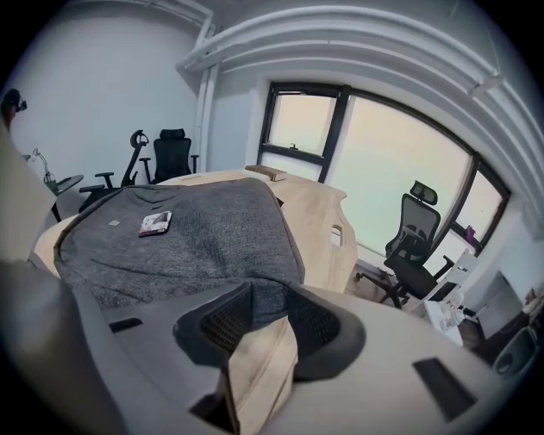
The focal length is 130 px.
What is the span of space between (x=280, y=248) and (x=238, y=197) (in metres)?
0.105

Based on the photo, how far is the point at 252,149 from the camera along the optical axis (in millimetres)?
1526

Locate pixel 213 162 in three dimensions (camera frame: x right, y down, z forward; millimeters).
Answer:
(-874, -829, 1771)

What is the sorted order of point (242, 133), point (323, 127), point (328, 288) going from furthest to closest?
point (242, 133) → point (323, 127) → point (328, 288)

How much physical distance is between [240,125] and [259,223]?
1685mm

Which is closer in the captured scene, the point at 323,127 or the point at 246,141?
the point at 323,127

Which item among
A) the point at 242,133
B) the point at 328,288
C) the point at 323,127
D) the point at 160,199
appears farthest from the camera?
the point at 242,133

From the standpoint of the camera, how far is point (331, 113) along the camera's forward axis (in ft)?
3.677

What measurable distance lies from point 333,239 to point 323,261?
0.400ft

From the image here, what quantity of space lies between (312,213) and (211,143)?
190.7cm

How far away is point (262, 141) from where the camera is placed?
157.8 centimetres

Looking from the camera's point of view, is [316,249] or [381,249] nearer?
[316,249]

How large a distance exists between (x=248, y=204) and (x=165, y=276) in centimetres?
13.7

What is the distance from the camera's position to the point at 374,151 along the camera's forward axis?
3.462 feet

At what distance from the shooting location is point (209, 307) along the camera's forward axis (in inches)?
2.32

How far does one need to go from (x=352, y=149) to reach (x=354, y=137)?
132mm

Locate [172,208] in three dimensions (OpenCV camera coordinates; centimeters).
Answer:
(-18.0, -1.8, 20.3)

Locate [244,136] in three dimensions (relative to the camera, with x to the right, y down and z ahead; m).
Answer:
(-0.326, -0.967, 1.395)

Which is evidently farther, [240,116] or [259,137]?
[259,137]

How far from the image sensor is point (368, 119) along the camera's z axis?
3.158 feet

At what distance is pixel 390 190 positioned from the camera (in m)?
1.092

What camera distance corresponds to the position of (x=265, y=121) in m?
1.449

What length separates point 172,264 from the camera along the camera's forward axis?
0.421 feet
